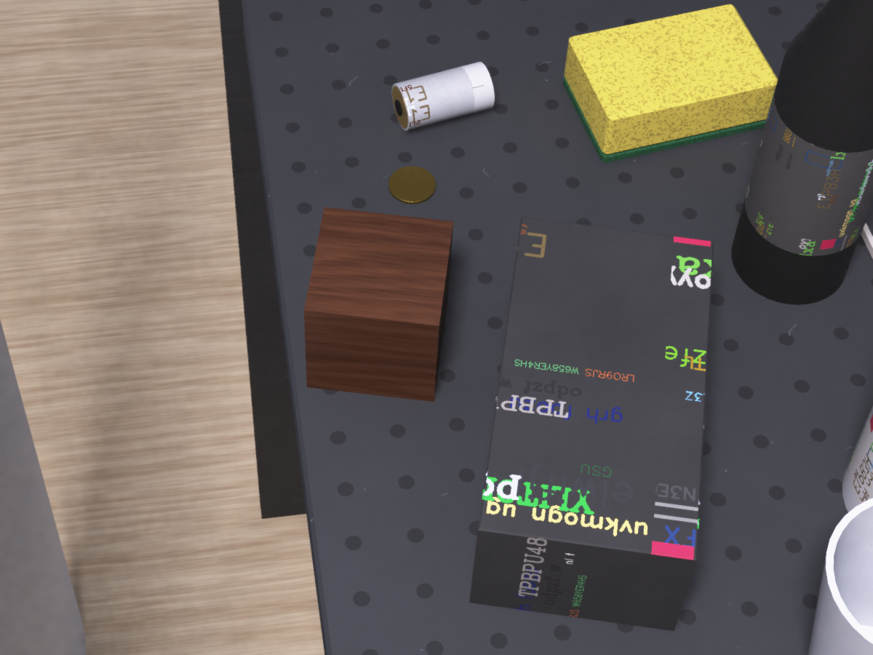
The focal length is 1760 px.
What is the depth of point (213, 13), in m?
2.099
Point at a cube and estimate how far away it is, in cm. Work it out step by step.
Position in the image: (377, 303)
Opposite edges: (365, 393), (386, 213)
Size in pixels = sqrt((386 - 365)**2 + (393 - 213)**2) = 181 px
Actual size ~ 8.7 cm
Distance = focal length * actual size / size in pixels = 1760 * 8.7 / 181 = 84.6 cm
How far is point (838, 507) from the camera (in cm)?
82.3
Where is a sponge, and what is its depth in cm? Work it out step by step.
Position in the image: (668, 82)
Opposite edges: (572, 103), (766, 60)
Size in pixels = sqrt((766 - 572)**2 + (103 - 60)**2) = 199 px
Actual size ~ 10.6 cm
Distance = focal length * actual size / size in pixels = 1760 * 10.6 / 199 = 93.7 cm
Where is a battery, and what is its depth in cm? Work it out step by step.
Position in the image: (443, 96)
Opposite edges: (394, 108), (492, 83)
Size in pixels = sqrt((492 - 394)**2 + (108 - 83)**2) = 101 px
Actual size ~ 5.4 cm
Distance = focal length * actual size / size in pixels = 1760 * 5.4 / 101 = 94.1 cm
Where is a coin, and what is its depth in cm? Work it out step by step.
Position in the image: (412, 185)
Opposite edges: (388, 185), (435, 185)
Size in pixels = 435 - 388 = 47 px
Actual size ~ 2.5 cm
Distance = focal length * actual size / size in pixels = 1760 * 2.5 / 47 = 93.6 cm
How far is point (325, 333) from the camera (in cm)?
81.4
